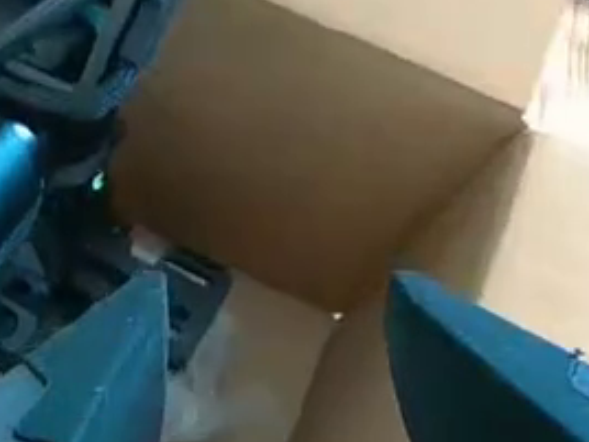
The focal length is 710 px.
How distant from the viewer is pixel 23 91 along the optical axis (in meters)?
0.182

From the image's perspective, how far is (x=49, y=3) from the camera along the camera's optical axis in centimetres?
17.1

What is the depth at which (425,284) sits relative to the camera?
0.102 m

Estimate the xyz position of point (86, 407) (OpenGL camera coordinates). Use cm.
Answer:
(-1.9, -1.7, -6.4)

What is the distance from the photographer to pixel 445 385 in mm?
89

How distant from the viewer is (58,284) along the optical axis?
0.976 feet

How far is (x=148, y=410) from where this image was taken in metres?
0.089

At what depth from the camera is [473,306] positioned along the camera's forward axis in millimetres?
94

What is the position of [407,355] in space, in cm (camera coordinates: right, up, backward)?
(1.5, -1.8, -10.0)

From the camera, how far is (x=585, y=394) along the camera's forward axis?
0.072 m

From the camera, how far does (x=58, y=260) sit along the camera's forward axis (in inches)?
11.48

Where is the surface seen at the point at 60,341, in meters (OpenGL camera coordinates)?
(-0.026, -0.013, -0.078)
